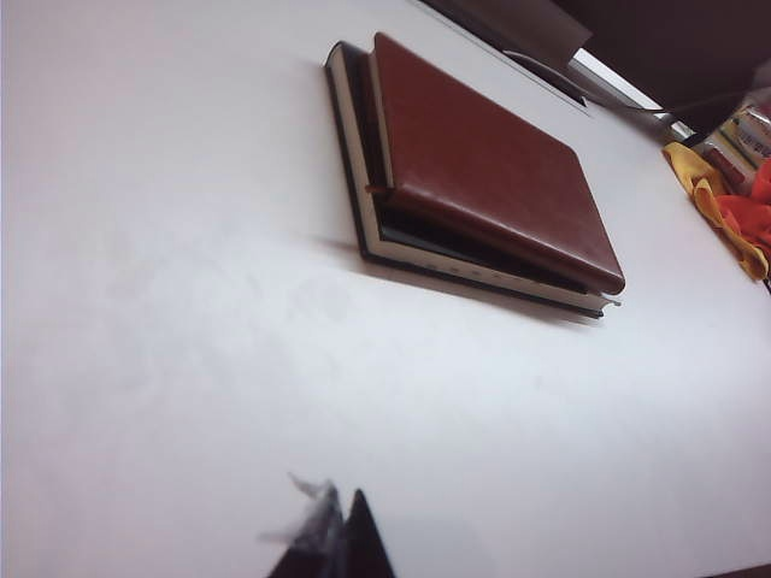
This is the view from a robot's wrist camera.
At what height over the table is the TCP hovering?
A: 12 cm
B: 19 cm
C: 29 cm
A
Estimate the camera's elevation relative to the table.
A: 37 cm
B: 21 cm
B
